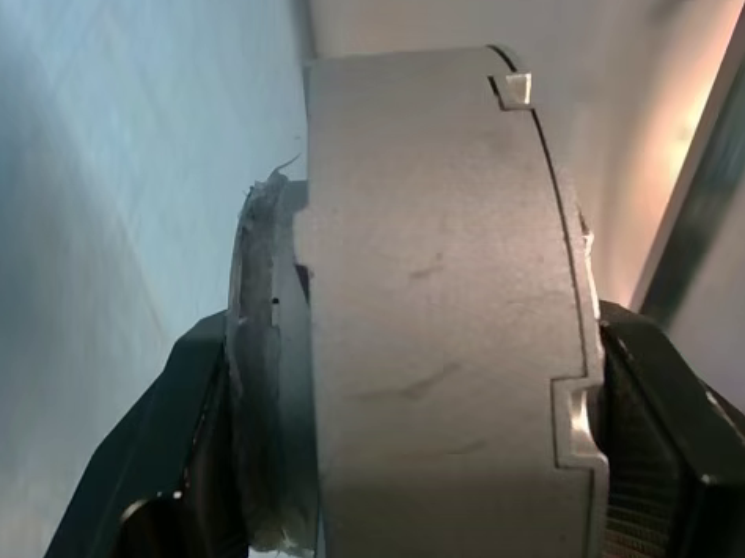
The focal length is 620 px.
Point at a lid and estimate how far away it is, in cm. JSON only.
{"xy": [260, 387], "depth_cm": 7.5}
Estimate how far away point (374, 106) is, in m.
0.08
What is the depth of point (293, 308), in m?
0.08
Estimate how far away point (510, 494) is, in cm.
6.4
